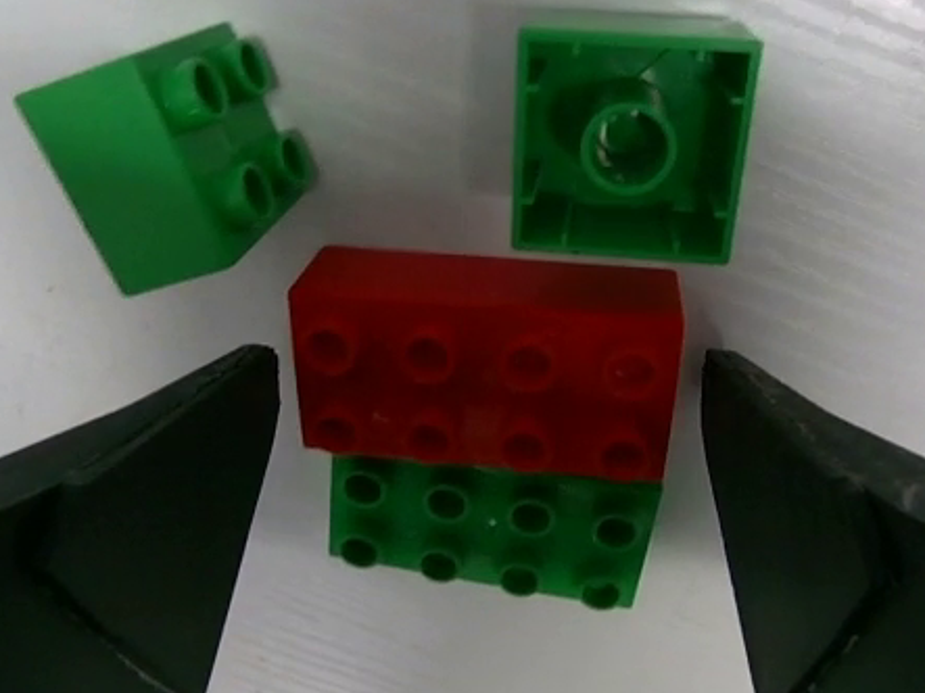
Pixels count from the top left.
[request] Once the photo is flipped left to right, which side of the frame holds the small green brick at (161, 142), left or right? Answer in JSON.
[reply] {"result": "right"}
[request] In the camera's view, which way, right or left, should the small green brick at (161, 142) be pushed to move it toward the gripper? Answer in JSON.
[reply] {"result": "right"}
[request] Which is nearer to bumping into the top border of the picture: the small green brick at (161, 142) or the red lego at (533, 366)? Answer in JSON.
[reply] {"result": "the small green brick"}
